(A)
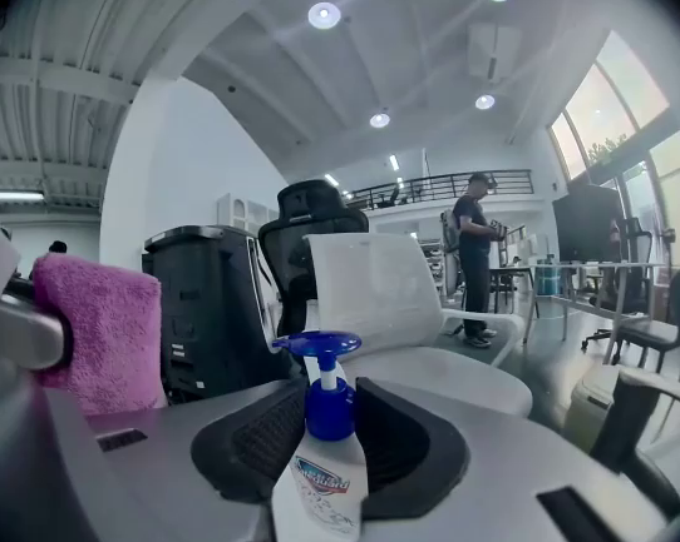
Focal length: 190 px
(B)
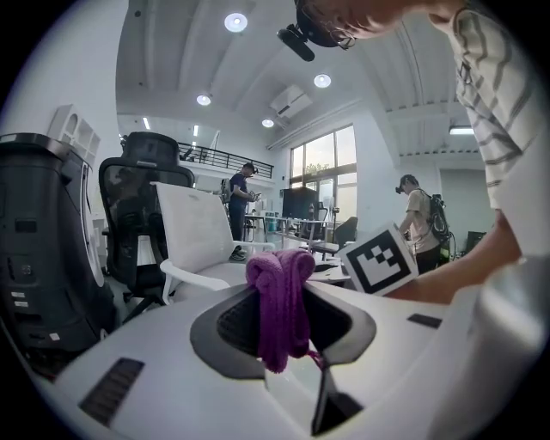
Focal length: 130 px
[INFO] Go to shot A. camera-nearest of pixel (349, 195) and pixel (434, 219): Pixel (434, 219).
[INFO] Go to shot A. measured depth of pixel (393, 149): 5.33 meters.
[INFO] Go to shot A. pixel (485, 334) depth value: 1.56 meters.
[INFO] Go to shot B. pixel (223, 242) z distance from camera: 0.77 meters.
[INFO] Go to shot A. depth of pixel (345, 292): 0.60 meters.
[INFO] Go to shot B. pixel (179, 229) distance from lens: 0.47 meters.
